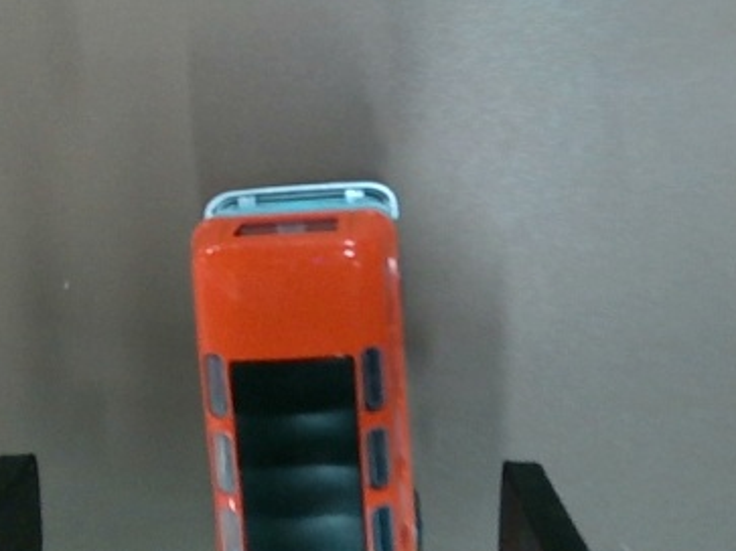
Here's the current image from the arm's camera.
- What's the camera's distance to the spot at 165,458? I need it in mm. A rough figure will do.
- It's 233 mm away.
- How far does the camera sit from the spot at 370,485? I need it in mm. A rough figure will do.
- The spot at 370,485 sits about 177 mm away.
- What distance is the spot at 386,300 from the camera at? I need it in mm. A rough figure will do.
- Roughly 174 mm from the viewpoint.
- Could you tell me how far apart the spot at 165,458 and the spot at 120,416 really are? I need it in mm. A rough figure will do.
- Best guess: 18 mm.
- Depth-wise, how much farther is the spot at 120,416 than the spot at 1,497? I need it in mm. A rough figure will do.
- My estimate is 97 mm.
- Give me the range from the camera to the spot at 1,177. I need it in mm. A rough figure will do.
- I'd estimate 215 mm.
